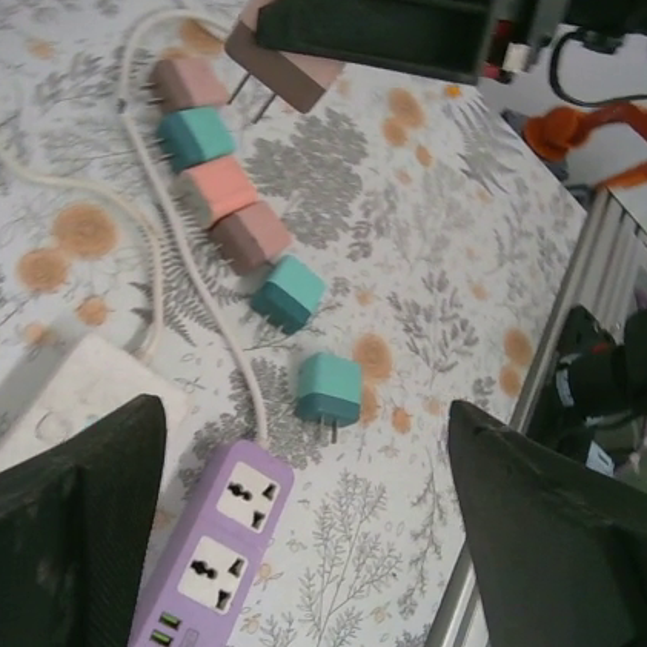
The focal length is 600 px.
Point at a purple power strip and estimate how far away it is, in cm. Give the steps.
Position in the image: (191, 601)
Endpoints: (158, 561), (244, 597)
Apparent size = sqrt((244 - 158)**2 + (597 - 561)**2) = 93 px
Actual size ~ 5.5 cm
Depth = focal length * actual size / apparent size = 600 * 5.5 / 93 = 35.5 cm
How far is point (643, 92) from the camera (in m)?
0.668
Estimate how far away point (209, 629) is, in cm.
33.5
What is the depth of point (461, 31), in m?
0.212
